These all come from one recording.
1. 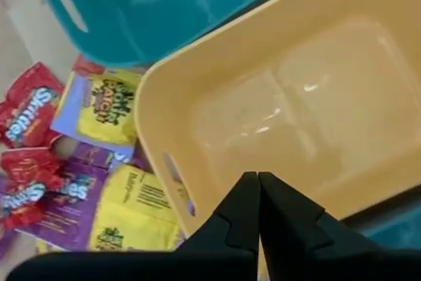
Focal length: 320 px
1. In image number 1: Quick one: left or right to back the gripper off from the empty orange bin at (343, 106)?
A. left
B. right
A
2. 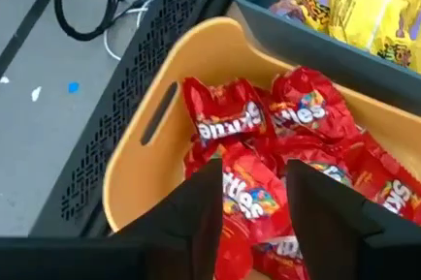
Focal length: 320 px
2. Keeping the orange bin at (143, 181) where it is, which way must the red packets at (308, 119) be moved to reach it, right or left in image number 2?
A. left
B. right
A
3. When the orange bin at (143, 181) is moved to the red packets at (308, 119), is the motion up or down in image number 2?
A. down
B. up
B
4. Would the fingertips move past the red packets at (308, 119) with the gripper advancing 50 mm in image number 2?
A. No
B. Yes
A
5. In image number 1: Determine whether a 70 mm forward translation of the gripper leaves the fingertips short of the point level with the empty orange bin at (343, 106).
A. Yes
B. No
A
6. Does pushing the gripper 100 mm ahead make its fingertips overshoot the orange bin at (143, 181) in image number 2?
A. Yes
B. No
A
